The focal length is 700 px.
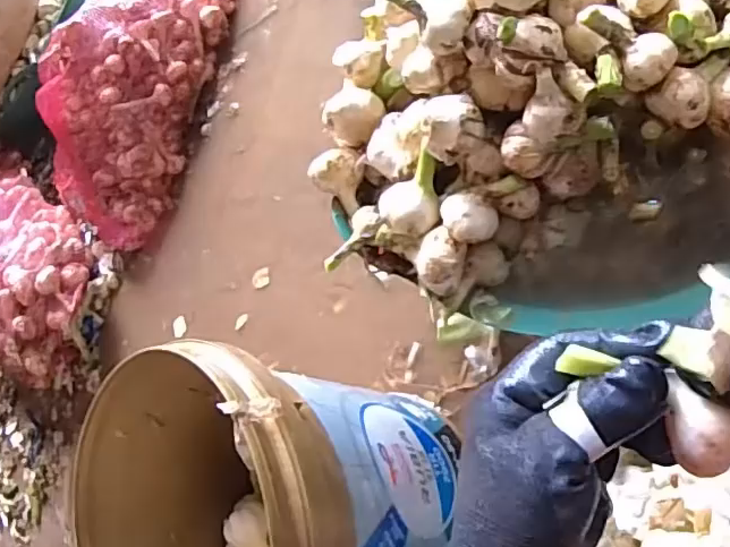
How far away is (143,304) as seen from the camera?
130.3cm

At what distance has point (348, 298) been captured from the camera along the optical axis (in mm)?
965

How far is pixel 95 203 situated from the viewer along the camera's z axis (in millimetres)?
1364

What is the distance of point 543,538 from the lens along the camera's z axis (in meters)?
0.248

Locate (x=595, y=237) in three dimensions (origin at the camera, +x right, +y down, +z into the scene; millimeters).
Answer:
(210, -34, 618)

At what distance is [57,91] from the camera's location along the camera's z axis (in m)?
1.229

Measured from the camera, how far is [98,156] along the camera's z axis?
4.290 ft

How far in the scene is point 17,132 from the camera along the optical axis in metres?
1.718

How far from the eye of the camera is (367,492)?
1.898ft

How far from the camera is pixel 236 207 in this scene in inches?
47.34
